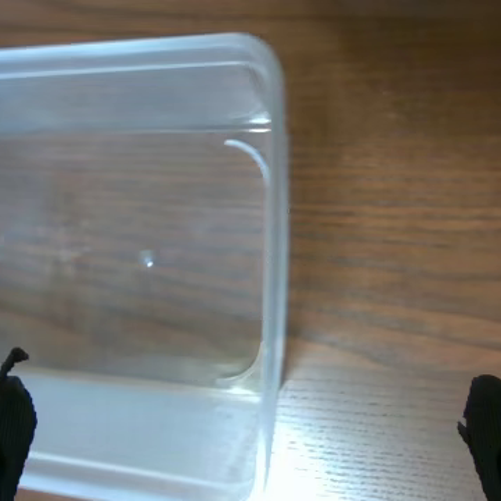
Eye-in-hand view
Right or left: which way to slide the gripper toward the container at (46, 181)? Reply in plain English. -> I'd say left.
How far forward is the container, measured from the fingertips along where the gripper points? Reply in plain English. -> 8.7in ahead.
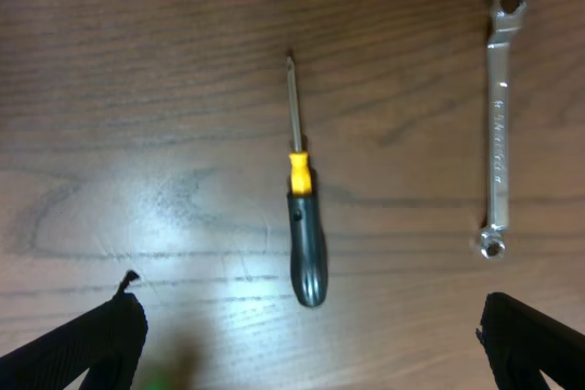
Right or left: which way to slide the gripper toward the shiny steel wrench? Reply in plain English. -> I'd say right.
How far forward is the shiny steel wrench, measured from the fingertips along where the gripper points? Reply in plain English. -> 5.2in ahead.
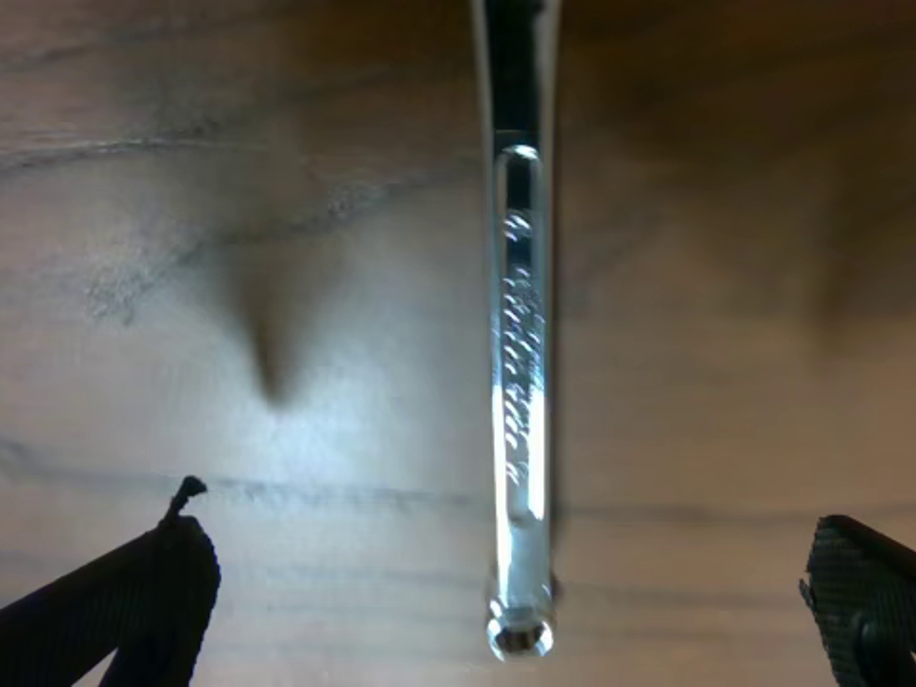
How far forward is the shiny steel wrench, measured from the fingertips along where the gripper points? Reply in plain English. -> 1.1in ahead.
